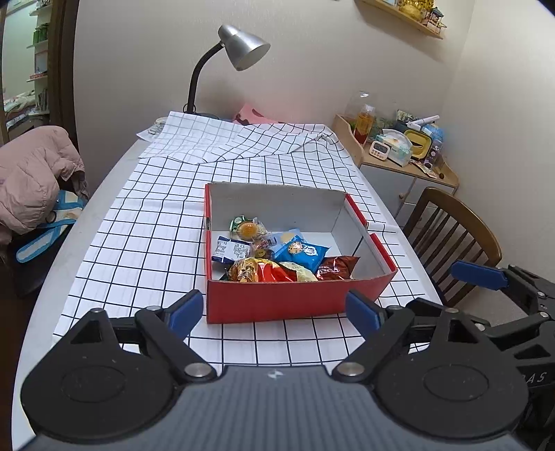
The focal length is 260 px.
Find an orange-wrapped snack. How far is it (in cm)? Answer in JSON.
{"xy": [247, 270], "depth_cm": 34.4}
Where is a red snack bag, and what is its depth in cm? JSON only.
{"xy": [334, 268], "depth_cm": 42.1}
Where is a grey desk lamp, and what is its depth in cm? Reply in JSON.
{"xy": [245, 49], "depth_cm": 64.5}
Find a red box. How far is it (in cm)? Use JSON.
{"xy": [328, 218], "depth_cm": 54.7}
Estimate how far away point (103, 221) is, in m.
0.452
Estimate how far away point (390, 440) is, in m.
0.034
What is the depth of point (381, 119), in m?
1.058
